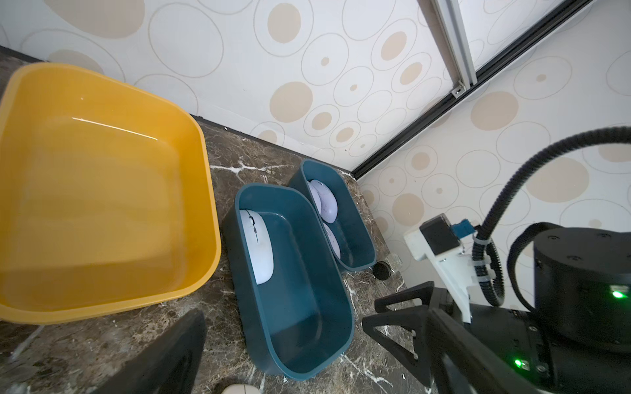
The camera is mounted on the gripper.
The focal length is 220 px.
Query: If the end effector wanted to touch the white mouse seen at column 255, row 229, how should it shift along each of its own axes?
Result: Left by 8.8 cm, down by 10.6 cm, forward by 22.0 cm
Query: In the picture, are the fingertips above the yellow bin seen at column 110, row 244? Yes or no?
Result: No
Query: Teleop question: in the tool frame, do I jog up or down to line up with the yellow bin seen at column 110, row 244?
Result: Down
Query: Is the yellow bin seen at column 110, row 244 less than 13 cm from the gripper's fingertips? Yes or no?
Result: No
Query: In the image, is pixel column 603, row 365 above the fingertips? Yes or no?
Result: No
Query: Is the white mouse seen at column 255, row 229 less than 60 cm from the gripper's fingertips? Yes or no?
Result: Yes
